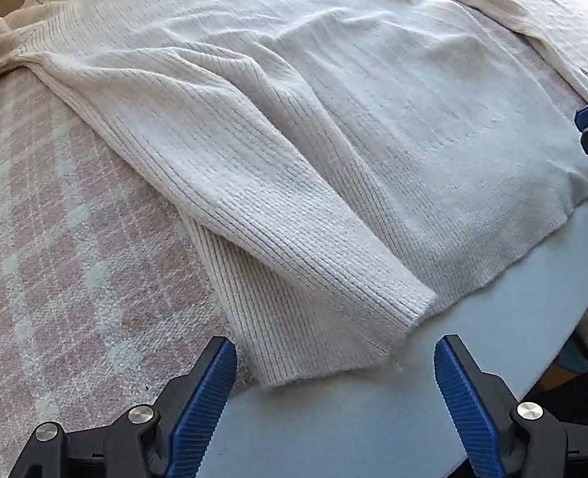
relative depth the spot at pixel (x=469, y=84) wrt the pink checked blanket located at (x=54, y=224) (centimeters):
6.3
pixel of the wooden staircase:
not found
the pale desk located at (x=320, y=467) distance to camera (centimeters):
12.6
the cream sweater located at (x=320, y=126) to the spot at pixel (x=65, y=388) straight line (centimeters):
18.9
